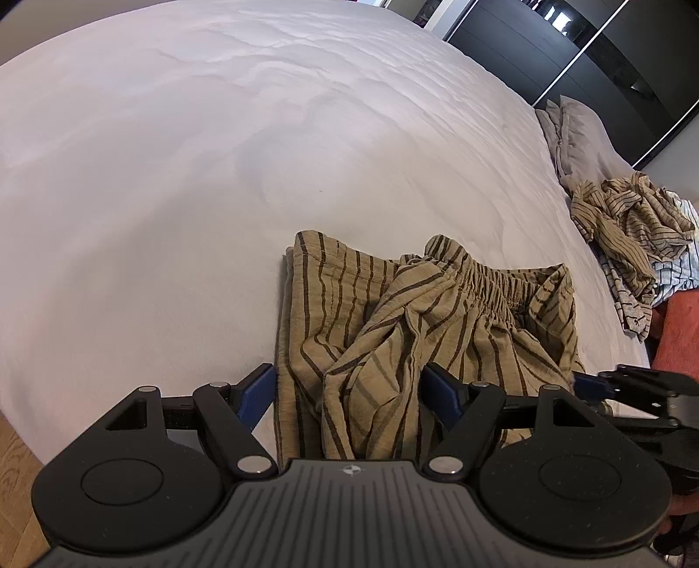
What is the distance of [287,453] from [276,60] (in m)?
0.429

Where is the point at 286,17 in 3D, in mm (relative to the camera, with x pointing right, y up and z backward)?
(-130, 539, -459)

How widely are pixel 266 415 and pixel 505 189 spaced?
420 mm

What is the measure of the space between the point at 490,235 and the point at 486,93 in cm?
71.5

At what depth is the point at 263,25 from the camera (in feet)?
1.293

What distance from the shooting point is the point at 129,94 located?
0.210m

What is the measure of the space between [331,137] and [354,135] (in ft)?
0.102

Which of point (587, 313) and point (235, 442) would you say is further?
point (587, 313)

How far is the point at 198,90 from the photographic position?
0.248 m

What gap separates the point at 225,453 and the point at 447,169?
368 millimetres

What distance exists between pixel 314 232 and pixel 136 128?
0.185 m

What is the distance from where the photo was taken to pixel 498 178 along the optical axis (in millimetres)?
417

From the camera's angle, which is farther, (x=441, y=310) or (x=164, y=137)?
(x=164, y=137)

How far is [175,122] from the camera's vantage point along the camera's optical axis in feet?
0.709

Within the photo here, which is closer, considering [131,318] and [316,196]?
[131,318]

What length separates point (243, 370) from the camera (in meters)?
0.157

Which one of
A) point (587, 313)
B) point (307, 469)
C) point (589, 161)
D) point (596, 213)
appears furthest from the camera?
point (589, 161)

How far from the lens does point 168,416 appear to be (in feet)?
0.266

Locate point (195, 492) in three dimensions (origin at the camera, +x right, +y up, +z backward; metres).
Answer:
(-0.030, -0.038, -0.049)

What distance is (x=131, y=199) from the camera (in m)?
0.170

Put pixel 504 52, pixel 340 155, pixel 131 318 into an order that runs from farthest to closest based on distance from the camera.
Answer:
1. pixel 504 52
2. pixel 340 155
3. pixel 131 318

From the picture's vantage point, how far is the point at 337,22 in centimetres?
56.0

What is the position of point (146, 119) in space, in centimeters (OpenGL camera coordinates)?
(-17.4, 14.5, -20.5)
